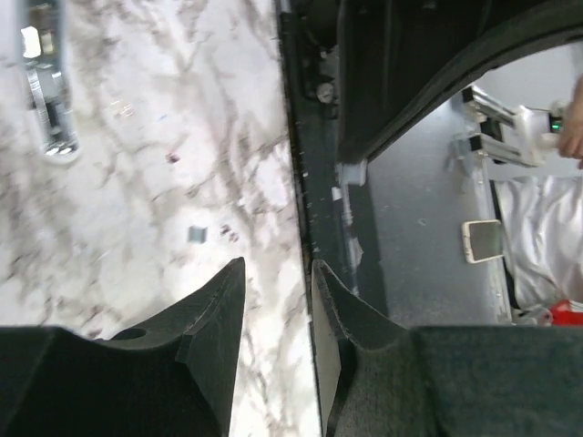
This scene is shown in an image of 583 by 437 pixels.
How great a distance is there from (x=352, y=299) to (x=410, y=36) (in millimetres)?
122

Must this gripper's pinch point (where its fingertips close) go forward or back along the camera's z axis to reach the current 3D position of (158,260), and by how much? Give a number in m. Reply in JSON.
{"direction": "forward", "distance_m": 0.141}

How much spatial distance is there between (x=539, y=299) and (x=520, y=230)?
8.03 inches

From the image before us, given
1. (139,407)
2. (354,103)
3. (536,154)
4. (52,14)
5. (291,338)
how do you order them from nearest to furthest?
(139,407)
(354,103)
(52,14)
(291,338)
(536,154)

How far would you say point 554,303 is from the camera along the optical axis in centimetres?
93.9

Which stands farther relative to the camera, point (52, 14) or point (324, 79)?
point (324, 79)

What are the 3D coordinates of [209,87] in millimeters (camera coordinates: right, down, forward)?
(-83, -132, 348)

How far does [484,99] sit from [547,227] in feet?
1.302

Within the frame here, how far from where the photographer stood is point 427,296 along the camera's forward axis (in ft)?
1.839

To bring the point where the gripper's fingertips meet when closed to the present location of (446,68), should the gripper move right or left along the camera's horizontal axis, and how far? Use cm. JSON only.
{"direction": "right", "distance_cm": 7.0}

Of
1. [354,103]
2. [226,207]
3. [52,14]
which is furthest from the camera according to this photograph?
[226,207]

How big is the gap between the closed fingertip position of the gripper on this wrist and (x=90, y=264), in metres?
0.178

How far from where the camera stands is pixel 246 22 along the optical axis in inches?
15.45

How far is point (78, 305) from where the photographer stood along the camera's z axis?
0.816 feet

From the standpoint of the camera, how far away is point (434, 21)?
0.485ft

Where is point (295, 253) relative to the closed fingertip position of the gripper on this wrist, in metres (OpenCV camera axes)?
(0.008, 0.015, 0.242)

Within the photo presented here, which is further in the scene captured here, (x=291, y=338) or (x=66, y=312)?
(x=291, y=338)

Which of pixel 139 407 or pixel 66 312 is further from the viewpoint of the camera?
pixel 66 312

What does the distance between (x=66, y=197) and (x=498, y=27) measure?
0.274 m

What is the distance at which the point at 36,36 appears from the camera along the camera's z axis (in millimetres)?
229

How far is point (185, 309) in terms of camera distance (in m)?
0.092

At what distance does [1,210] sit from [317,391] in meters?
0.325

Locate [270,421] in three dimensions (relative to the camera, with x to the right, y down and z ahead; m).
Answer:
(-0.023, 0.190, 0.339)

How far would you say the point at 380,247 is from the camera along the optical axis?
0.492 m

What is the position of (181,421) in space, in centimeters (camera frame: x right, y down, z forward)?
(-2.3, 4.0, 7.2)

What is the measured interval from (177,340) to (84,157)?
24.8cm

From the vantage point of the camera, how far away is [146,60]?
0.308 metres
